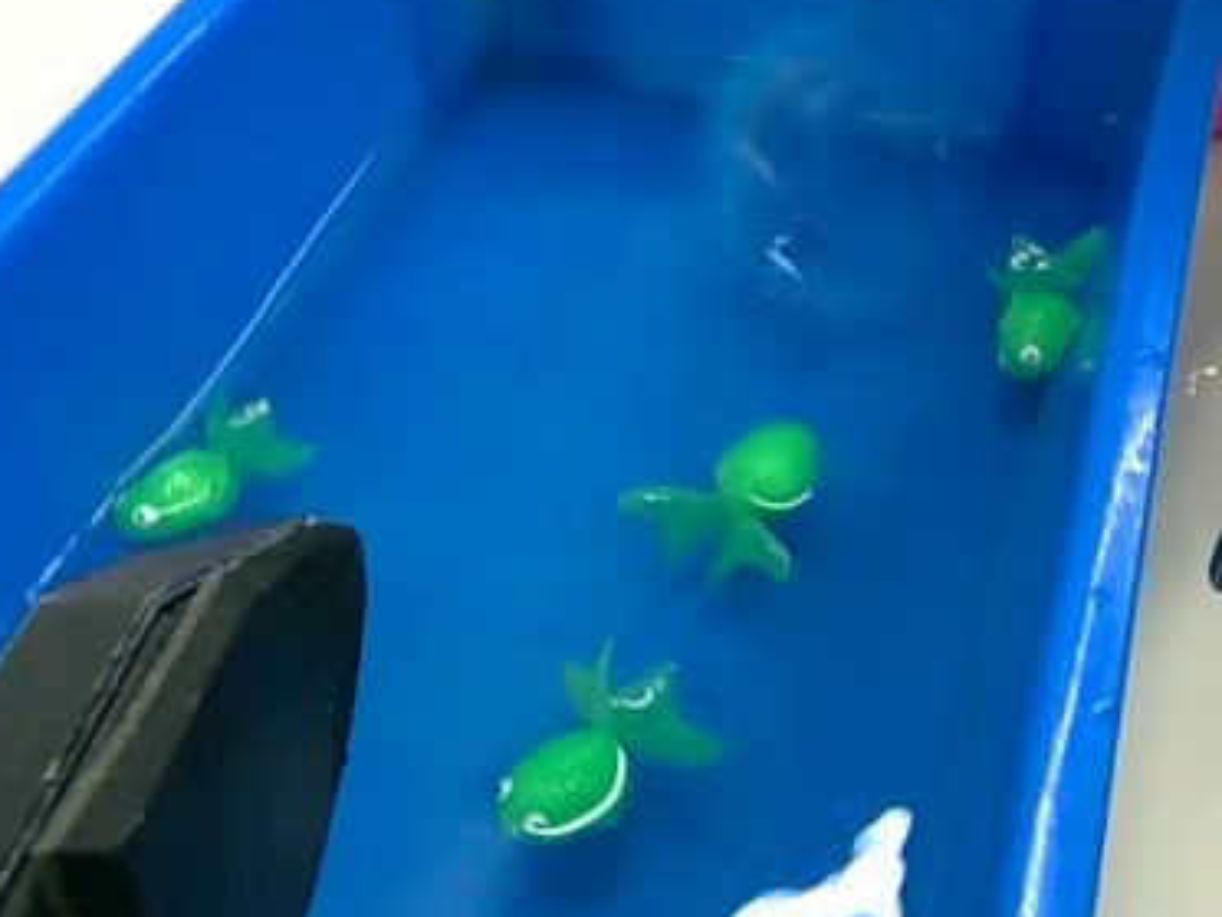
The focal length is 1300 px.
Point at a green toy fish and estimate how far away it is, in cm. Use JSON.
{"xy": [566, 790], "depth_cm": 20.8}
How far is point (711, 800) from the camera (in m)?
0.214
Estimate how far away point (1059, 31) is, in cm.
28.3
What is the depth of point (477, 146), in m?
0.320
